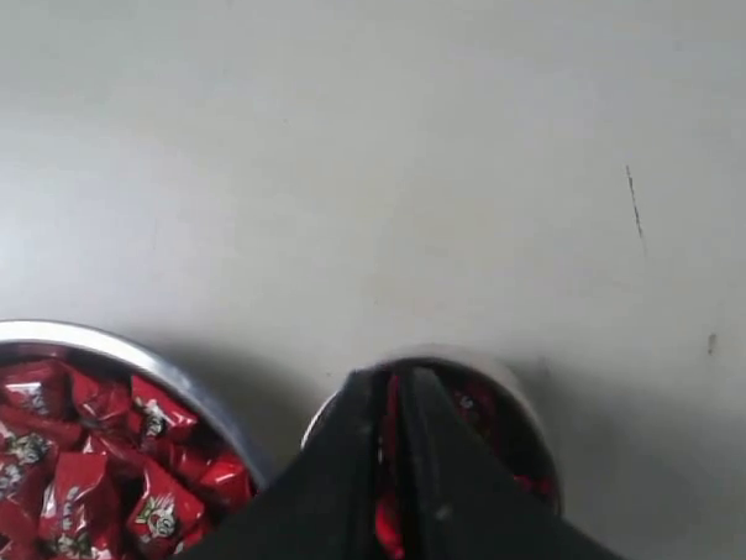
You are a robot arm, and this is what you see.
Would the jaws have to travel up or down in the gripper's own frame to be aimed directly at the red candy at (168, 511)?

down

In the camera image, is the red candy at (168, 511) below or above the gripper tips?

below

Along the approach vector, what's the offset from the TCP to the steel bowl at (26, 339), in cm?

9.4

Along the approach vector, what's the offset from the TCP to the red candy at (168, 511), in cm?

6.9

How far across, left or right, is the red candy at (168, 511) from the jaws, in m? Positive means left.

0.077

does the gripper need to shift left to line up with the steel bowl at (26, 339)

yes

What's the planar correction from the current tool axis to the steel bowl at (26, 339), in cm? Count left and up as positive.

[12.9, -3.4]

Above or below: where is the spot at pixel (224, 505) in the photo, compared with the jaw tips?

below

